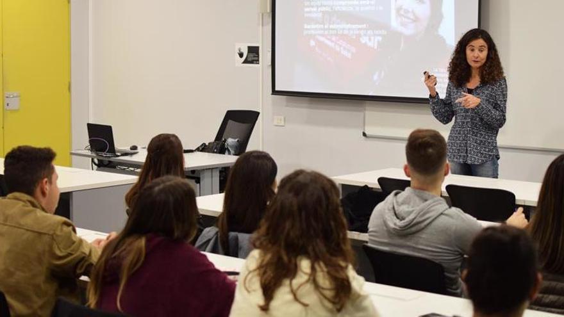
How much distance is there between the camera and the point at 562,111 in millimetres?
5855

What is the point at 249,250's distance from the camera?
299cm

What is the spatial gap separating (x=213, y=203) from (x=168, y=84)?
4.55m

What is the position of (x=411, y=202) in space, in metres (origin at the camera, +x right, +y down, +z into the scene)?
(0.46, 0.16, 2.85)

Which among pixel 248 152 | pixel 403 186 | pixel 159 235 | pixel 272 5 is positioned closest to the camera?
pixel 159 235

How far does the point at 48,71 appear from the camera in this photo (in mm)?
8883

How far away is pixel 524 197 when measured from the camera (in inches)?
163

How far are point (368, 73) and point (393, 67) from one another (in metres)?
0.25

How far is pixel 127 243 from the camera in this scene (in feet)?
7.36

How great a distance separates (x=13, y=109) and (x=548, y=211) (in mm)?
7271

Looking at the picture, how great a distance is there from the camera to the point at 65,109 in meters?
9.06

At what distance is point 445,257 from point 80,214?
265cm

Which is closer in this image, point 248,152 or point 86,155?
point 248,152

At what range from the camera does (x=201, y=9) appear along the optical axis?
807cm

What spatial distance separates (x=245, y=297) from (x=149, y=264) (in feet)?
1.27

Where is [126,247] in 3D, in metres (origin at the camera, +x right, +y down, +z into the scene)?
(-0.43, 0.25, 2.23)

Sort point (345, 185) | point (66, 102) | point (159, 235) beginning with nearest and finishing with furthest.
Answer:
point (159, 235)
point (345, 185)
point (66, 102)

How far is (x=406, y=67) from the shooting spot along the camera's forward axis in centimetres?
661

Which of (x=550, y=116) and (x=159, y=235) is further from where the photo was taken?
(x=550, y=116)

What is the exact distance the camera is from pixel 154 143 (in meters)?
3.63

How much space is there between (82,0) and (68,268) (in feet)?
22.6

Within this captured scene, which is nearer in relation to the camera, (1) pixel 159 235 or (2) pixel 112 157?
(1) pixel 159 235

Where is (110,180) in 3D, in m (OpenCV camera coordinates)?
(-1.04, 0.14, 4.84)
